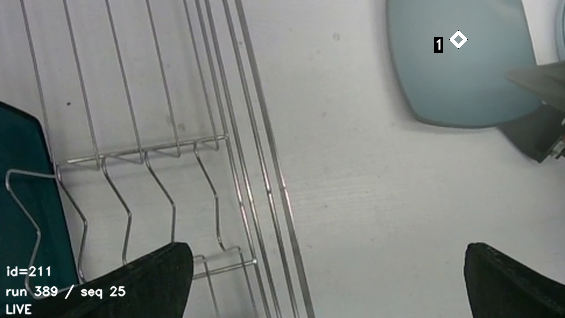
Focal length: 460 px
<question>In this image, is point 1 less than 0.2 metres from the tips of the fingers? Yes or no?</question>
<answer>No</answer>
